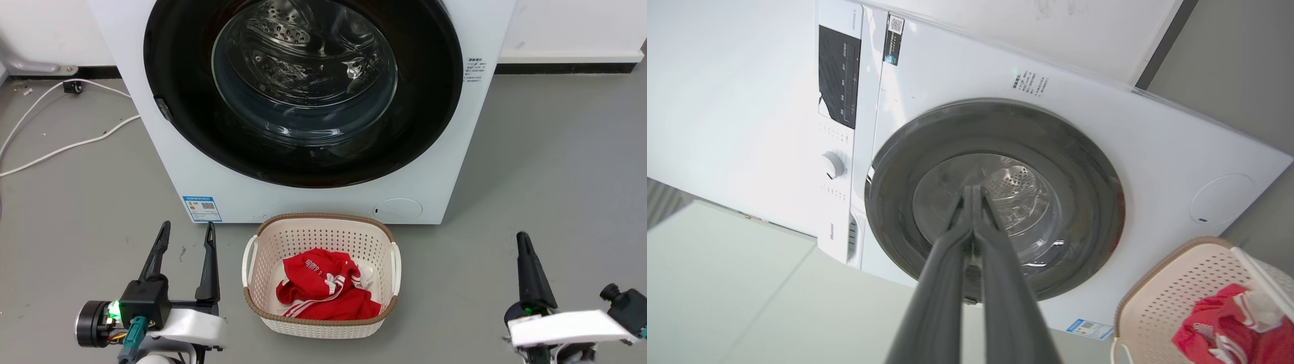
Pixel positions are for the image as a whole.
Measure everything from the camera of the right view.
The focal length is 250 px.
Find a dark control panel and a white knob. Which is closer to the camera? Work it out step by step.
Dark control panel: pixel (838, 76), depth ≈ 42.0 cm
White knob: pixel (832, 165), depth ≈ 49.6 cm
Depths: 42.0 < 49.6
Answer: dark control panel
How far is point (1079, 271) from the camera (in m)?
0.52
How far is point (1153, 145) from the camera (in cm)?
40.5
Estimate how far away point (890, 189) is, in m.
0.48
